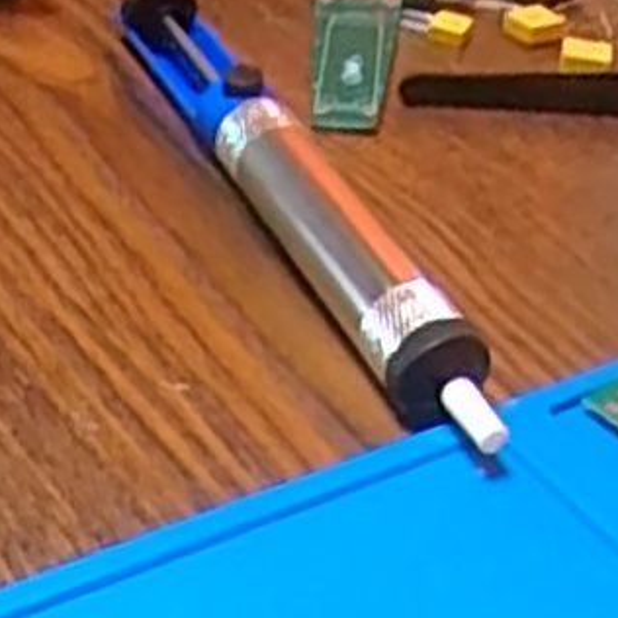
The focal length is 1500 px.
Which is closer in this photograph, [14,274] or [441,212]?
[14,274]

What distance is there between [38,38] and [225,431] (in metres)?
0.160

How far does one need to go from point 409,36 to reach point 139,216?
11.5 cm

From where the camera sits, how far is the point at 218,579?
23.2 cm

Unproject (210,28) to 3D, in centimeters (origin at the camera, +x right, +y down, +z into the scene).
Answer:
(-2.6, -7.4, 39.0)

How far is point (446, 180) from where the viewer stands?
0.344 metres

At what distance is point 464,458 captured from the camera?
0.258m

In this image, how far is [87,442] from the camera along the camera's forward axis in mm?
257

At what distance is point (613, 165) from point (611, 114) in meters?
0.023

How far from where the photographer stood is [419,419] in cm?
26.6

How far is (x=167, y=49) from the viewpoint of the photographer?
0.377 metres

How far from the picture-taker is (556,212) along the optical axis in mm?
336

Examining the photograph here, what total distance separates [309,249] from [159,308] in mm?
35

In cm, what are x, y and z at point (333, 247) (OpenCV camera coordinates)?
(0.5, -1.3, 30.4)

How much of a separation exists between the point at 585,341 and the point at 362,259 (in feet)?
0.156

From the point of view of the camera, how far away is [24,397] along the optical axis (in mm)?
265

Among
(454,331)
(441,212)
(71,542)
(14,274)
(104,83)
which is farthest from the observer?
(104,83)

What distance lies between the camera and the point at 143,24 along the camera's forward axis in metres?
0.377

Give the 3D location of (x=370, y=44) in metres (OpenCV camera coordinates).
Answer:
(0.016, -0.070, 0.392)

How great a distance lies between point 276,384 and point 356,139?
93 mm

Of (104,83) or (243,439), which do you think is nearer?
(243,439)

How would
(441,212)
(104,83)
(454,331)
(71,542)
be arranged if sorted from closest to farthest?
(71,542) < (454,331) < (441,212) < (104,83)

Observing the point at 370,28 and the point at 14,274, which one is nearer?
the point at 14,274
